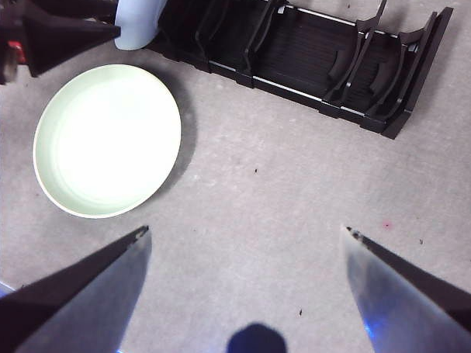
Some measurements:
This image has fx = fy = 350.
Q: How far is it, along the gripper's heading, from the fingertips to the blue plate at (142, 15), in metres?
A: 0.255 m
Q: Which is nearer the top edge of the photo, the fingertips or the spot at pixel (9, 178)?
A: the spot at pixel (9, 178)
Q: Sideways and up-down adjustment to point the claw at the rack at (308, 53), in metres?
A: 0.071 m to the right / 0.048 m up
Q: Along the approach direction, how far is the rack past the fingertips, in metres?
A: 0.341 m
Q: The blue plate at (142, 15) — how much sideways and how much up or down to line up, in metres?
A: 0.105 m to the left / 0.087 m up
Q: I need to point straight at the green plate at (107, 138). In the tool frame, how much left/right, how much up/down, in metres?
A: 0.191 m to the left / 0.059 m down
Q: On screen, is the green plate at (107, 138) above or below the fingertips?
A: above
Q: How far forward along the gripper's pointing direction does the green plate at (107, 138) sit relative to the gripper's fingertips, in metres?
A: 0.333 m
